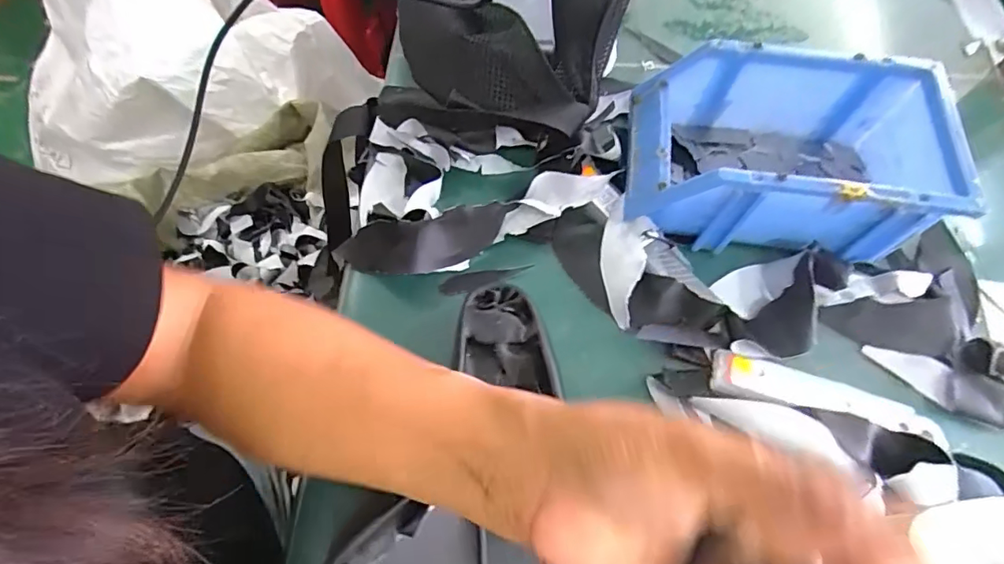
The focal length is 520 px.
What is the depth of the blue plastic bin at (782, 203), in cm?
34.8
